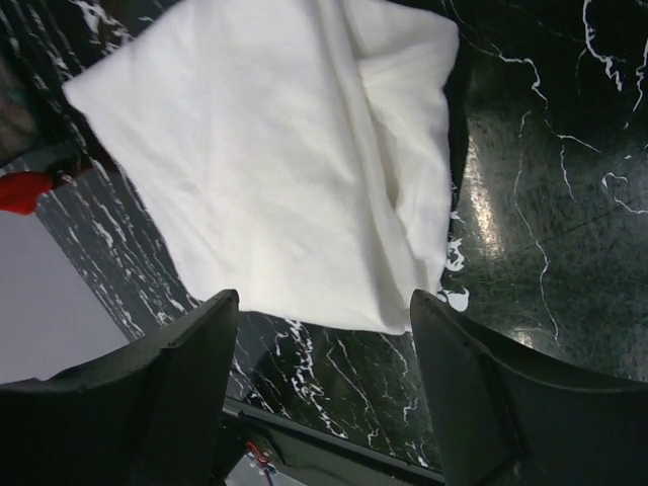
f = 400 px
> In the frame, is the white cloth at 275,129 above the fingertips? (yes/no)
yes
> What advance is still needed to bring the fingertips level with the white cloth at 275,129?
approx. 3.9 in
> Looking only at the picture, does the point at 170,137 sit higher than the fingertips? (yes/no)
yes
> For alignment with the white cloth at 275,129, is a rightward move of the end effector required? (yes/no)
no
